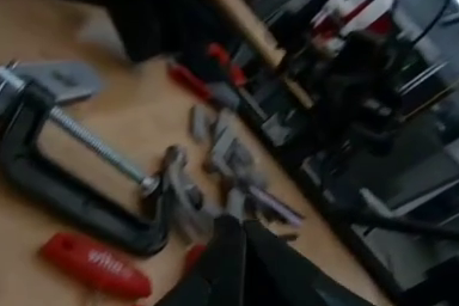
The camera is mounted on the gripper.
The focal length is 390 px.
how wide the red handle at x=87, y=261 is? 2.5 cm
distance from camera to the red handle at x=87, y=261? 23.7 cm
